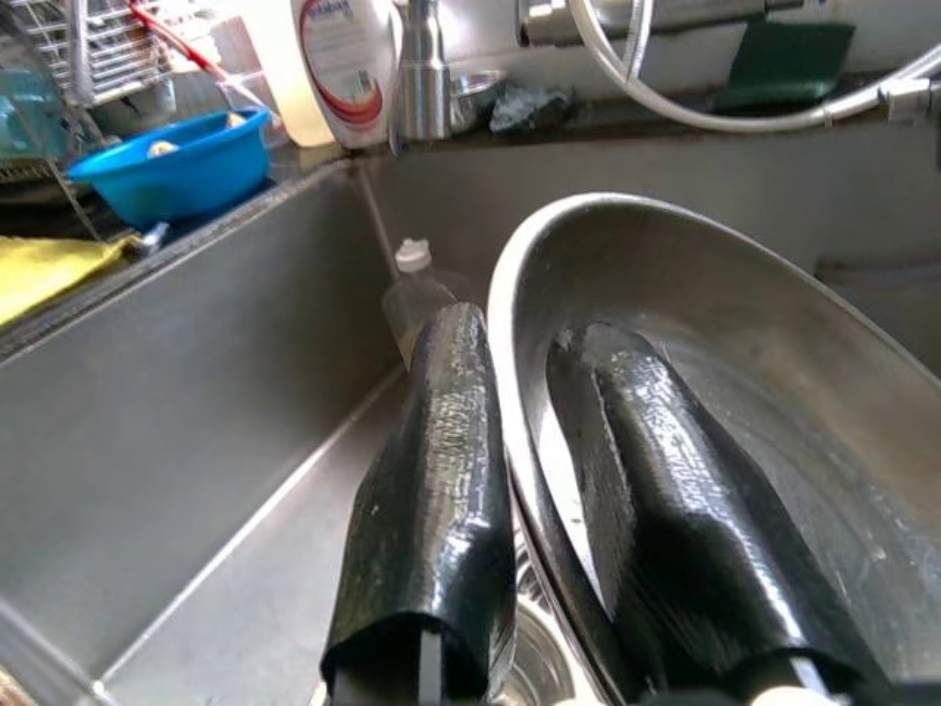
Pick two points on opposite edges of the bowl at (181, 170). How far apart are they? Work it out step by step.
Actual span ≈ 13.2 cm
Edge pixels: (101, 193), (263, 147)
Span in pixels = sqrt((263 - 101)^2 + (193 - 147)^2) = 168 px
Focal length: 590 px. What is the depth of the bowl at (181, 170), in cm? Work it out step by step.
Distance from the camera = focal length * actual span / span in pixels = 590 * 13.2 / 168 = 46.4 cm
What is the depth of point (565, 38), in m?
0.411
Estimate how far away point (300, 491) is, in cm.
53.2
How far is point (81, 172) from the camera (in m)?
0.464
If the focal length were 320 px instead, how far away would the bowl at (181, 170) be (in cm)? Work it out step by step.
Distance from the camera = focal length * actual span / span in pixels = 320 * 13.2 / 168 = 25.1 cm
